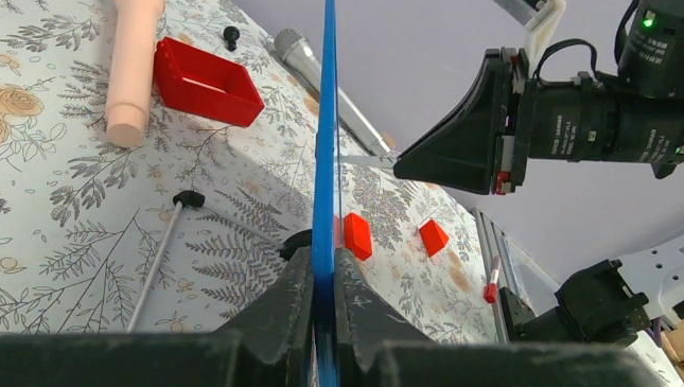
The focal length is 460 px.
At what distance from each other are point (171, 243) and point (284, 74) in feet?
1.31

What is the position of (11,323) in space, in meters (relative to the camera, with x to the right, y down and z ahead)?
(-0.161, 0.064, 0.214)

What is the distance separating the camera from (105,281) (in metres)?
0.26

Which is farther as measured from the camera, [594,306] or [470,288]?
[470,288]

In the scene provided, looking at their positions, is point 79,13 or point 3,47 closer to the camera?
point 3,47

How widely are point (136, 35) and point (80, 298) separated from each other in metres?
0.25

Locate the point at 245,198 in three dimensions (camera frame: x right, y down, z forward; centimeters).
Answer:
(-8.7, 0.5, 40.6)

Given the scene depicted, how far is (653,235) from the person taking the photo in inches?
33.29

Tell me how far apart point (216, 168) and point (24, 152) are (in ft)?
0.50

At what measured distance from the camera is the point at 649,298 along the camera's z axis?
1.613 feet

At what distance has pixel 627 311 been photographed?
495 millimetres

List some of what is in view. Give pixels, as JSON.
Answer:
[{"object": "whiteboard", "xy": [329, 123]}]

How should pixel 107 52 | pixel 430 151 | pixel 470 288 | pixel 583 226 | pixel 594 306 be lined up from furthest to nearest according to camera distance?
1. pixel 583 226
2. pixel 470 288
3. pixel 594 306
4. pixel 107 52
5. pixel 430 151

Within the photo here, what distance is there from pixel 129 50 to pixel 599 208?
0.80 metres

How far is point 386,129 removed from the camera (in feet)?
2.61

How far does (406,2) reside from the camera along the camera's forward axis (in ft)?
2.29

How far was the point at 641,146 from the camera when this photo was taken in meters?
0.31

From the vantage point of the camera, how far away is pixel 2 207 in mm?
248
